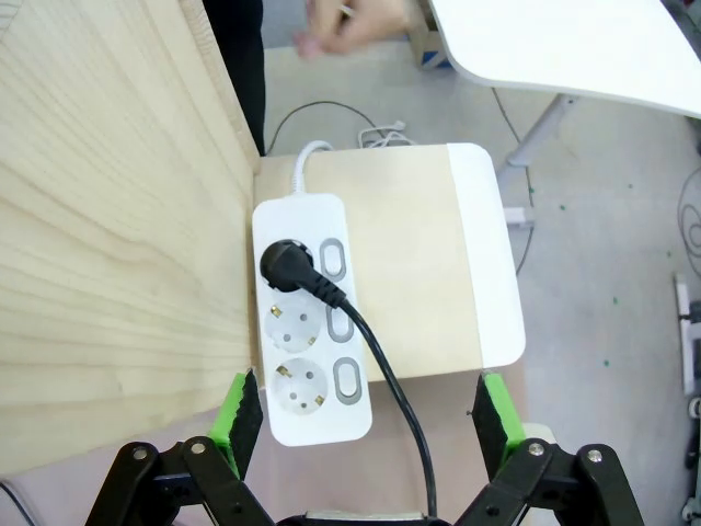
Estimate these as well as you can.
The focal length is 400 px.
the depth at the spot at pixel (684,246) (mm)? -> about 1344 mm
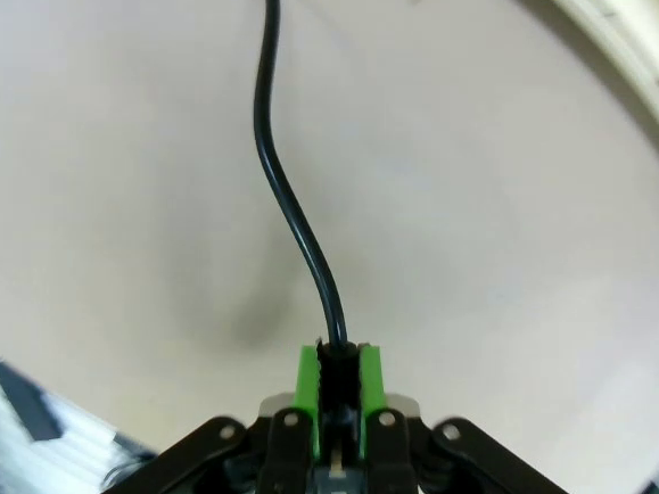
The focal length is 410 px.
the depth at the spot at pixel (405,131) (mm)? -> about 228 mm
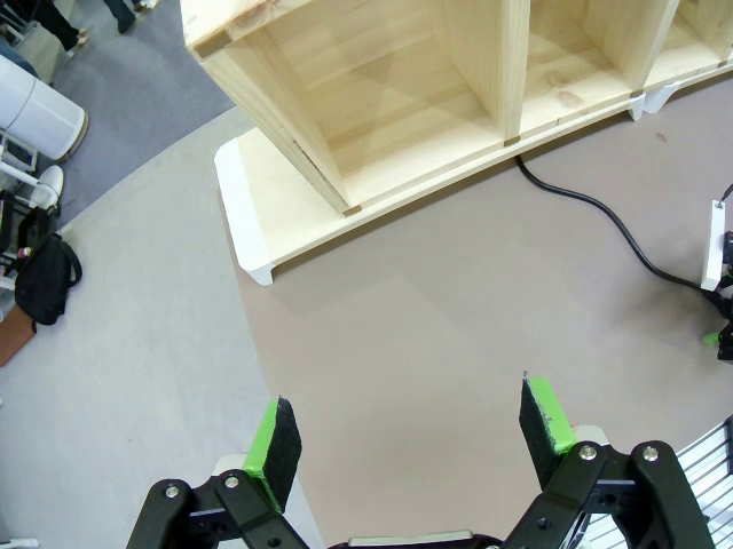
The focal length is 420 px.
the depth at the spot at pixel (127,297) (mm)? -> about 1555 mm
